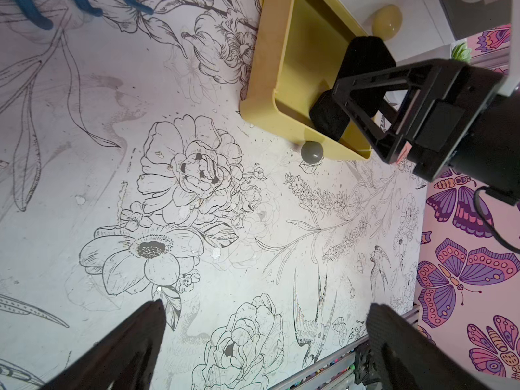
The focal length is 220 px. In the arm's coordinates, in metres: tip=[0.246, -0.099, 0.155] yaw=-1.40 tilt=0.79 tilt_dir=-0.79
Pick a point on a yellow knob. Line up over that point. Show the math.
Yellow knob: at (387, 18)
Where the gripper would land: (167, 241)
Offset right in the picture ≈ 0.184 m
Offset up in the picture ≈ 0.210 m
Picture right, in the arm's axes = (cos(yaw), sin(yaw)) = (cos(-1.40), sin(-1.40)) = (0.170, -0.985)
Picture up, in the arm's axes = (-sin(yaw), cos(yaw)) = (0.985, 0.170)
Move = offset right * picture right + offset up * picture up = 0.184 * (0.170, -0.985) + 0.210 * (0.985, 0.170) = (0.238, -0.146) m
Target = tip + move = (0.246, -0.099) + (0.238, -0.146) = (0.484, -0.245) m
Length of the move = sqrt(0.238^2 + (-0.146)^2) = 0.279 m
Already lined up (within 0.02 m)? 0.279 >= 0.02, so no
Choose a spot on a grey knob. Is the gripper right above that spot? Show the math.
Grey knob: at (311, 152)
Where the gripper would land: (167, 241)
Offset right in the picture ≈ 0.157 m
Offset up in the picture ≈ 0.088 m
Picture right, in the arm's axes = (cos(yaw), sin(yaw)) = (cos(-1.40), sin(-1.40)) = (0.170, -0.985)
Picture up, in the arm's axes = (-sin(yaw), cos(yaw)) = (0.985, 0.170)
Move = offset right * picture right + offset up * picture up = 0.157 * (0.170, -0.985) + 0.088 * (0.985, 0.170) = (0.113, -0.140) m
Target = tip + move = (0.246, -0.099) + (0.113, -0.140) = (0.359, -0.239) m
Length of the move = sqrt(0.113^2 + (-0.140)^2) = 0.180 m
Lined up (within 0.02 m)? 0.180 >= 0.02, so no
